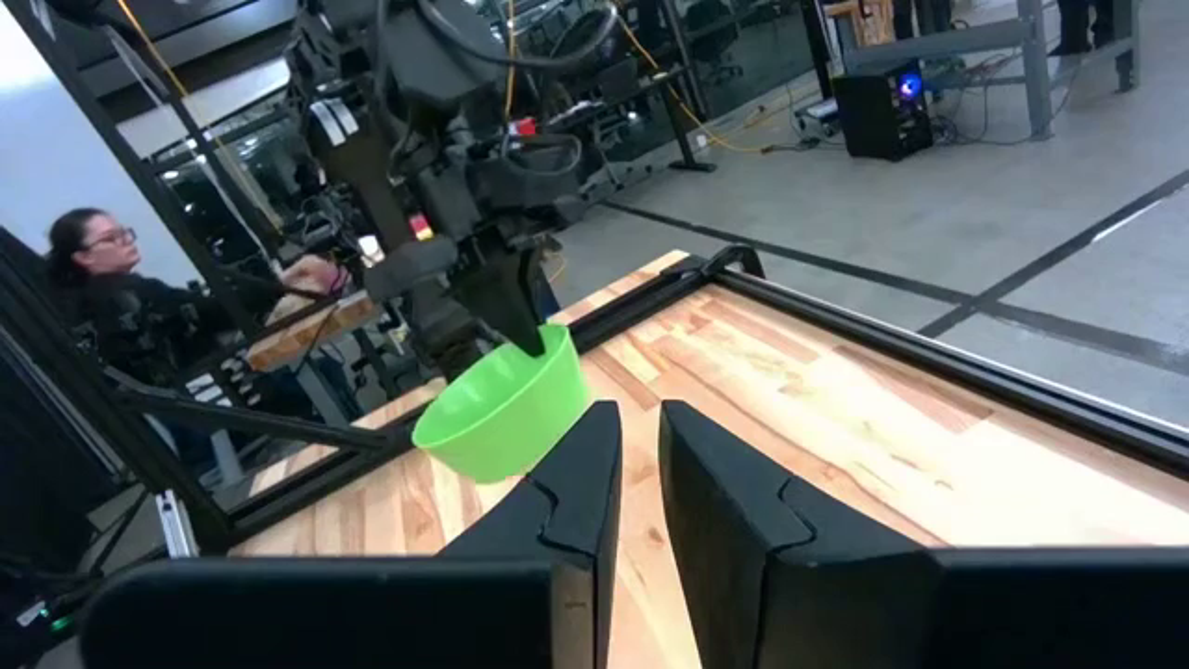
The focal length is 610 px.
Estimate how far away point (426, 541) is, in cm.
60.4
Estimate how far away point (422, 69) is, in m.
0.32
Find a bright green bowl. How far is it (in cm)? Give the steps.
Position in the image: (502, 415)
Edges: (449, 467), (571, 345)
Size in the image = sqrt((571 - 449)^2 + (467 - 345)^2) = 173 px
True size: about 9.9 cm
Depth = focal length * true size / size in the image = 610 * 9.9 / 173 = 34.9 cm
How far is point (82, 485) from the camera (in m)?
2.73
